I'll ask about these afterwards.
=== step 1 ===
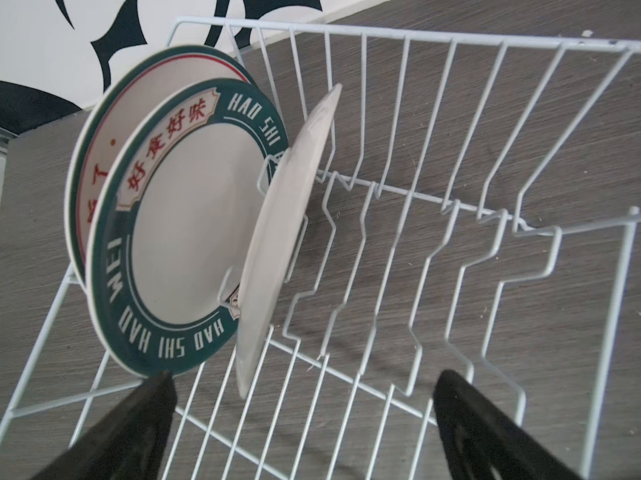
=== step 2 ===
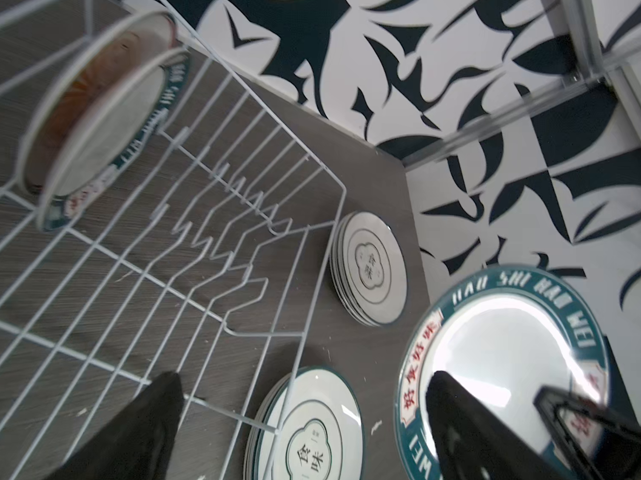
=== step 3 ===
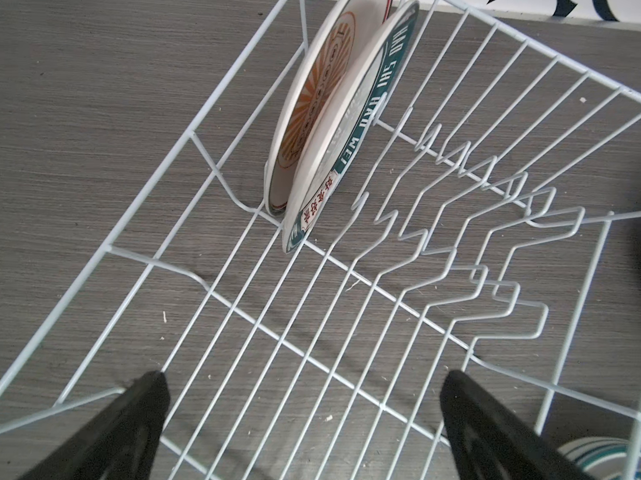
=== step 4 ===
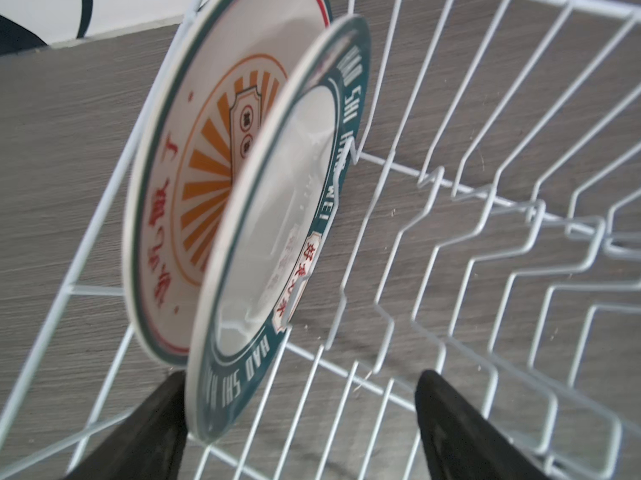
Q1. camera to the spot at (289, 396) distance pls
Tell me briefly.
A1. It's about 22.0 cm away.

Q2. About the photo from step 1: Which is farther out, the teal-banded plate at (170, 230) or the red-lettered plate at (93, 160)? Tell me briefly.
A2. The teal-banded plate lies farther out.

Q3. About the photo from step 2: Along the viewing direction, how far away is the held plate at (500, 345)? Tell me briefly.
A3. Close to 23.6 cm.

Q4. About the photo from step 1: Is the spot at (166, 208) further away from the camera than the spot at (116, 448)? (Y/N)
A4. Y

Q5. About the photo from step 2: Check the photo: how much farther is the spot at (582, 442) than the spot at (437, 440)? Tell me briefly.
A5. By about 15.0 cm.

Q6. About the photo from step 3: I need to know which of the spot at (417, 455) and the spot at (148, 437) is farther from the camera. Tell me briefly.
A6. Looks like the spot at (417, 455).

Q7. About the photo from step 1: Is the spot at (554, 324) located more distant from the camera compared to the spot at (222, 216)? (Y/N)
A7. Y

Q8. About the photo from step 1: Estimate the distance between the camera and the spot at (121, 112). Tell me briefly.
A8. Estimated at 12.7 cm.

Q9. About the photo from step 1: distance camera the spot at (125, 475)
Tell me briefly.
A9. About 8.0 cm.

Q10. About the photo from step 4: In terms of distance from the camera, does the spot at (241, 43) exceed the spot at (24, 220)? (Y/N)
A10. N

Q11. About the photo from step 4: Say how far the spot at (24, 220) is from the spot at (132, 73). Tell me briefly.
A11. ~17.2 cm

